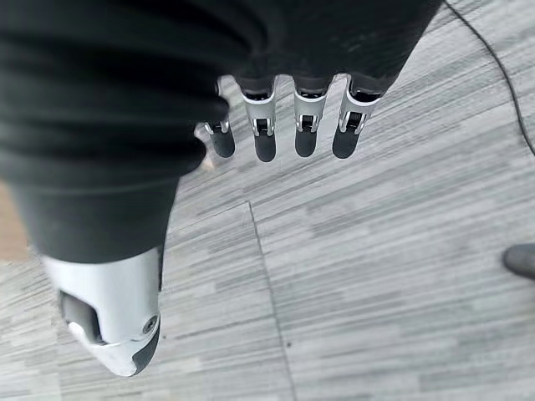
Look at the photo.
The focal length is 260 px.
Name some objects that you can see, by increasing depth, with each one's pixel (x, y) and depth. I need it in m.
dark grey shoe: [519, 259], 0.496 m
black cable: [530, 144], 0.521 m

